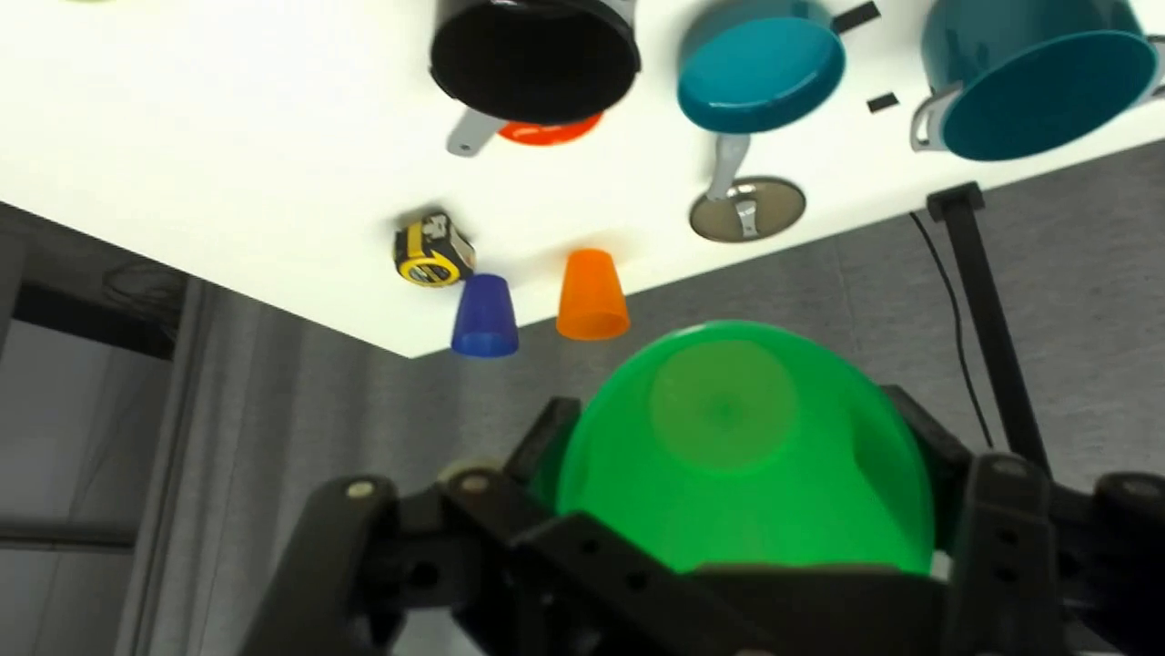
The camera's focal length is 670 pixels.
Prompt: If a laser dot intended for the green cup seen at (728, 510) fell on the tape measure, would the dot be off to the left or right of where it should be?
A: right
B: left
Response: B

Prompt: Suppose the tape measure is centered in the frame; which way should the camera turn to center the green cup seen at (728, 510) instead, left or right?
A: right
B: left
Response: A

Prompt: Starting at the camera, which would the arm touch after the shorter straight move, the green cup seen at (728, 510) or the tape measure?
A: the green cup
B: the tape measure
Response: A

